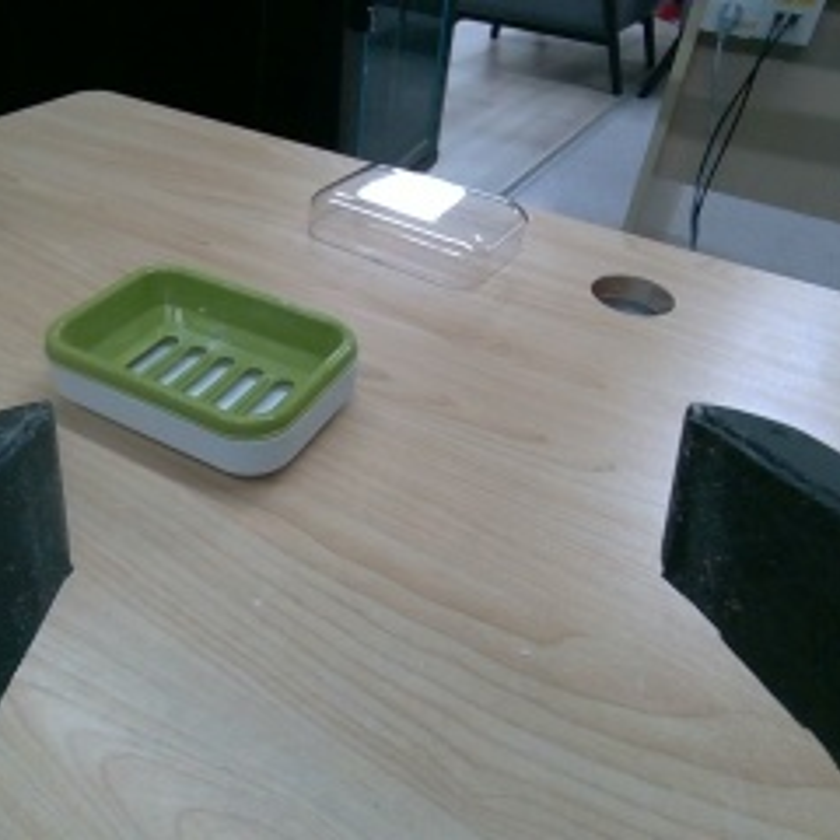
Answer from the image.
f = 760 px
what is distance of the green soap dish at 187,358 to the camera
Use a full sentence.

The green soap dish at 187,358 has a depth from the camera of 0.383 m.

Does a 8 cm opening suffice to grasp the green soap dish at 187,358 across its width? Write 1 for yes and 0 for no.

0

